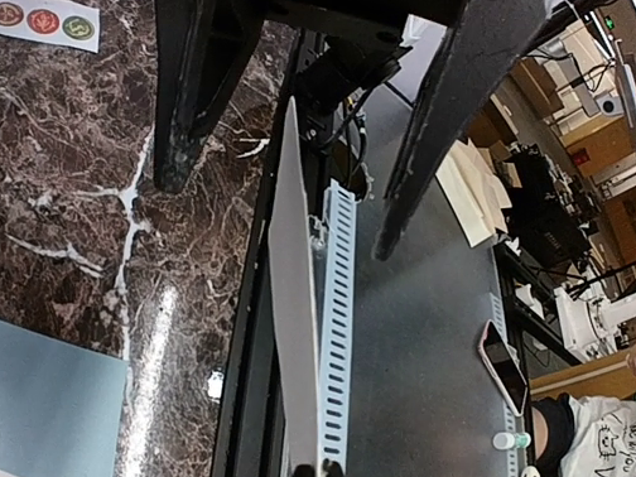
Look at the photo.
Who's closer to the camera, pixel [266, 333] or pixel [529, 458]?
Pixel [266, 333]

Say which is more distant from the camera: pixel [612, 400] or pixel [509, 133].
Pixel [509, 133]

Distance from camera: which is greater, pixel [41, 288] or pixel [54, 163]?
Pixel [54, 163]

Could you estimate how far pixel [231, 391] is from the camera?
30.0 cm

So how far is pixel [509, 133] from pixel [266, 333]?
359.3 cm

